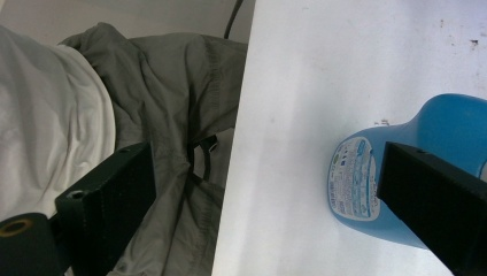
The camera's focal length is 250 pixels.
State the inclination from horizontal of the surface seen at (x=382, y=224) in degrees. 82
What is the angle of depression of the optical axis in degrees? 79
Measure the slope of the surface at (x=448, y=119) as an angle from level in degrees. 50
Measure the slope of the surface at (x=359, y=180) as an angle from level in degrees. 85
